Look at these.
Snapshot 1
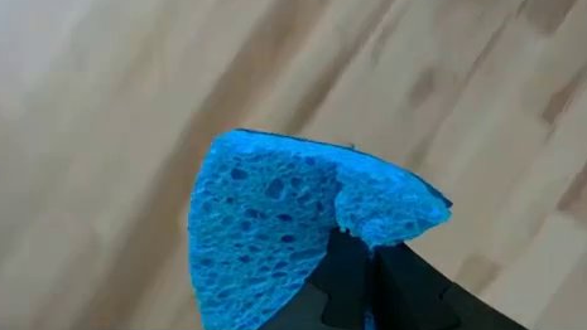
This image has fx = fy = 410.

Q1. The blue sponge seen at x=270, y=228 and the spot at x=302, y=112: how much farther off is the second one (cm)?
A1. The spot at x=302, y=112 is farther by 26.0 cm.

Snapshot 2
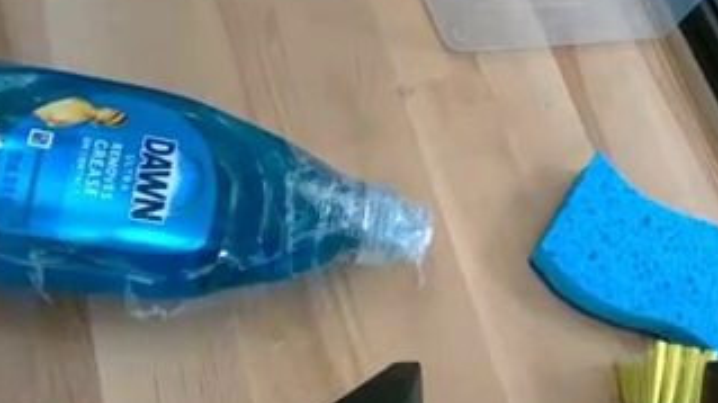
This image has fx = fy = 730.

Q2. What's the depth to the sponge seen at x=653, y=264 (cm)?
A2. Roughly 29.8 cm.

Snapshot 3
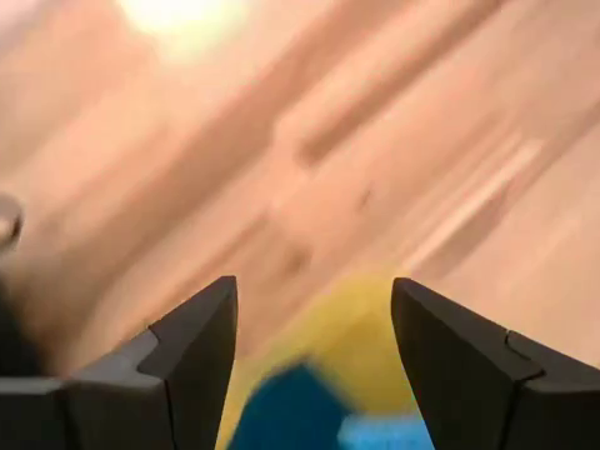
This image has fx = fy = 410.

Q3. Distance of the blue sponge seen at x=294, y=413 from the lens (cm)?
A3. The blue sponge seen at x=294, y=413 sits about 22.5 cm away.

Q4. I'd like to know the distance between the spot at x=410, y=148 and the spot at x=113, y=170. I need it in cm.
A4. Close to 19.7 cm.

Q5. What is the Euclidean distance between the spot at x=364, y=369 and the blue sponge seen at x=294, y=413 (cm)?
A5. That's roughly 4.6 cm.

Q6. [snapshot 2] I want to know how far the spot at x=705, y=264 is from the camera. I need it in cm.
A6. Roughly 30.4 cm from the viewpoint.

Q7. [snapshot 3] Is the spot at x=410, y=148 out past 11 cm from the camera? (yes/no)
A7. yes

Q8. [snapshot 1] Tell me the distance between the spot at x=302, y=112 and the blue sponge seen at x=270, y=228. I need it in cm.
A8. ~26.8 cm

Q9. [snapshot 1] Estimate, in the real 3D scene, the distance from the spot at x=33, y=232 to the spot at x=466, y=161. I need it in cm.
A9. 39.1 cm

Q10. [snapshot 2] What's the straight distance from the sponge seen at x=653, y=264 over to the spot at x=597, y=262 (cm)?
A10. My estimate is 2.8 cm.

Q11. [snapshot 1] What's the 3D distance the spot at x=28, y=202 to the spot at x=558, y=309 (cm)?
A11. 48.4 cm or so.

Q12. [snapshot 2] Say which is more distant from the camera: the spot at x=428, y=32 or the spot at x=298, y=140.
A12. The more distant is the spot at x=428, y=32.

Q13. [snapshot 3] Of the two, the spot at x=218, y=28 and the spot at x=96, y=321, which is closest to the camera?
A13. The spot at x=96, y=321, by the look of it.

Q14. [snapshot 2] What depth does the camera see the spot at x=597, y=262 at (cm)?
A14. The camera is 29.3 cm from the spot at x=597, y=262.

